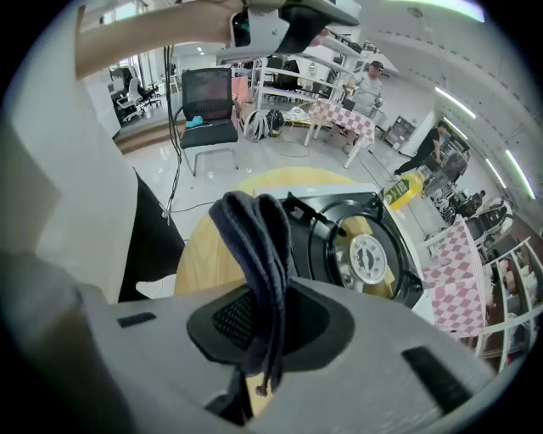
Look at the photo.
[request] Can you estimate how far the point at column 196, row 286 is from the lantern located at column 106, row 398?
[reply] This photo doesn't show any lantern.
[request] Find a stove and give the pixel.
[reply] column 355, row 245
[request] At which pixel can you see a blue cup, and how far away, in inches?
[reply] I'd need a view that shows the blue cup, and this one doesn't.
